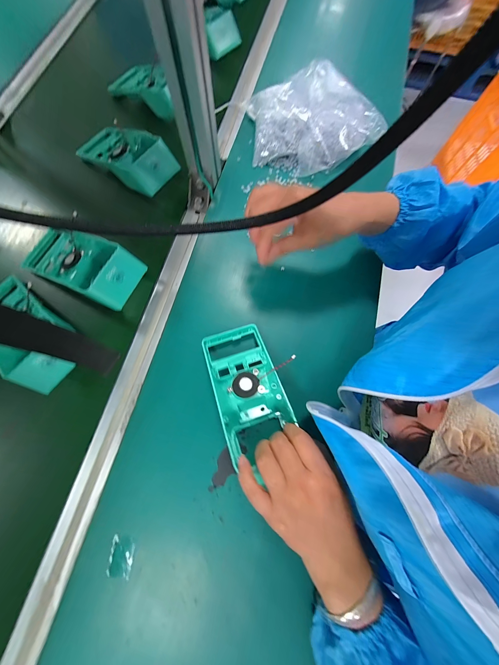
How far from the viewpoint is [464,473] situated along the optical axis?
17.4cm

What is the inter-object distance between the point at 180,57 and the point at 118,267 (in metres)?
0.24

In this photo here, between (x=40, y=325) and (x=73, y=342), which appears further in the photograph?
(x=73, y=342)

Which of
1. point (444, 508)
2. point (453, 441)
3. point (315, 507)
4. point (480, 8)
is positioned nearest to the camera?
point (444, 508)

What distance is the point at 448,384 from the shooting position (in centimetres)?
18.6

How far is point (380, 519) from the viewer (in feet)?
0.61

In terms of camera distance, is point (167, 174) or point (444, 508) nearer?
point (444, 508)

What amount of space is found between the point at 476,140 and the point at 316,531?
6.080 ft

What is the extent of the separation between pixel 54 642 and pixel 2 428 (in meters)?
0.66

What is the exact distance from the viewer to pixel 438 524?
0.15 m

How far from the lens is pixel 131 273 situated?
13.06 inches

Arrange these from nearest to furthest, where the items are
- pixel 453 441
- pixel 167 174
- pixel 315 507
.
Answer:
1. pixel 453 441
2. pixel 315 507
3. pixel 167 174

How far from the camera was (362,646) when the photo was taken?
19.3 centimetres

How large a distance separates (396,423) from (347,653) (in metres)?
0.19

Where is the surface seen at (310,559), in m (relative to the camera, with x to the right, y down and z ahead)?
(0.055, 0.205, 0.212)

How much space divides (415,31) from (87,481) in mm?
2094

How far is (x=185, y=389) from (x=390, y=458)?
0.853ft

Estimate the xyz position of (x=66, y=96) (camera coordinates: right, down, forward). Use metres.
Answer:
(-0.697, -0.899, 0.892)

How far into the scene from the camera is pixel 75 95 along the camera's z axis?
0.90 metres

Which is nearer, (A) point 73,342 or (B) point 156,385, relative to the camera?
(A) point 73,342

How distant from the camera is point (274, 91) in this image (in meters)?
0.42

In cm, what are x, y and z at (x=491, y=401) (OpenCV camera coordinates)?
(18.3, 5.2, 17.7)

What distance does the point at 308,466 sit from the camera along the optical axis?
22.3 centimetres
